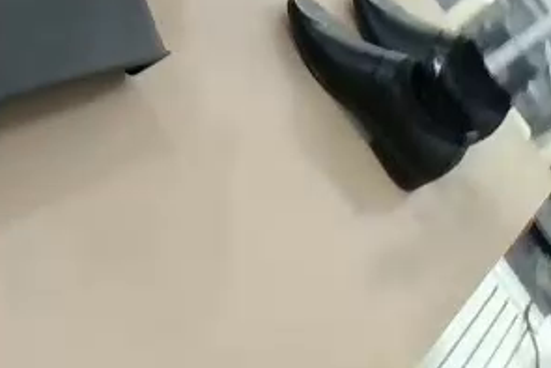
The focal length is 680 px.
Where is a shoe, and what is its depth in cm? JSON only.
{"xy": [391, 90], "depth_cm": 72.5}
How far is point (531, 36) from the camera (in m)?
2.518
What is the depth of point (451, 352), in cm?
93.7
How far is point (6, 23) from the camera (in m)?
0.415
